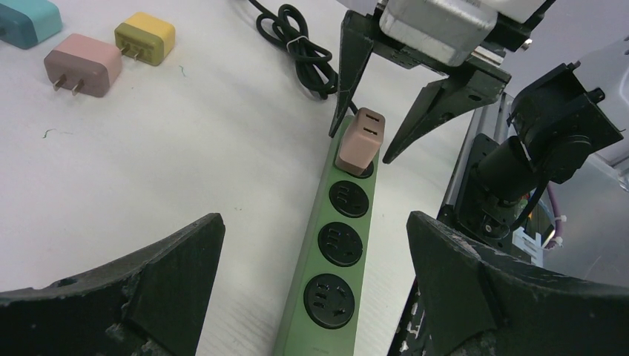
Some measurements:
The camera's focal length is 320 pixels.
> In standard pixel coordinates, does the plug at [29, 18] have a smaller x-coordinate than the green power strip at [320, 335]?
yes
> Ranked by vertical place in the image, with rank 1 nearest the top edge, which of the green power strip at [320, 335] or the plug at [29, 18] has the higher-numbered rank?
the green power strip
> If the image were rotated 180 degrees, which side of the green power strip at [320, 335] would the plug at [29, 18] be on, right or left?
right
